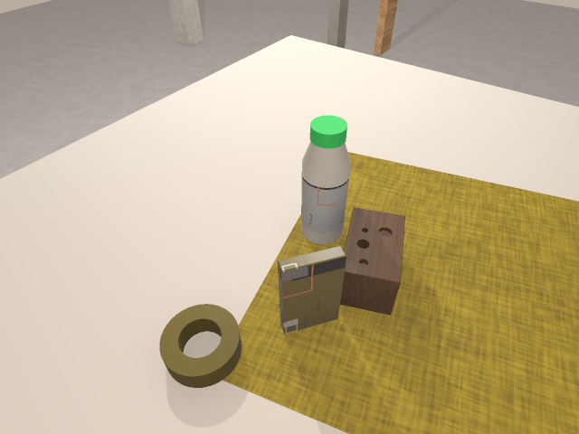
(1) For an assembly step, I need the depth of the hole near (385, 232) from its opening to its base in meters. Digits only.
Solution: 0.004
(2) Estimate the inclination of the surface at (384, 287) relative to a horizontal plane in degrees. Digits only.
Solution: 90
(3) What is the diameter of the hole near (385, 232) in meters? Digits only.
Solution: 0.012
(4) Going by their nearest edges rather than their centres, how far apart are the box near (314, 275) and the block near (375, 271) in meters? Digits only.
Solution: 0.006
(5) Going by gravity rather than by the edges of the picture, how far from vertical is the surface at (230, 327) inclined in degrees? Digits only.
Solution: 90
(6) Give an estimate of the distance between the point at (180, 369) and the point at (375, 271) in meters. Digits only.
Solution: 0.160
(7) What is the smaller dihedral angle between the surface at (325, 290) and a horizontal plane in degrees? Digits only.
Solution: 90
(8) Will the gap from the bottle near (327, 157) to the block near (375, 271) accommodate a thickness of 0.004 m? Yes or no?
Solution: Yes.
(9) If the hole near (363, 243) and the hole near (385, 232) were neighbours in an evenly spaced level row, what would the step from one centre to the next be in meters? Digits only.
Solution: 0.025
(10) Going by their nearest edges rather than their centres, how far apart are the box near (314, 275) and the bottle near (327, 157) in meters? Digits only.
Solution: 0.074
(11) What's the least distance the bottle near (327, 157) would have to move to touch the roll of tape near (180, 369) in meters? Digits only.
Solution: 0.114
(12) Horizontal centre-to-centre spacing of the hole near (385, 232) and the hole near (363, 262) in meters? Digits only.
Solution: 0.040
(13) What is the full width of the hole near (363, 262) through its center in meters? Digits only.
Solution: 0.007
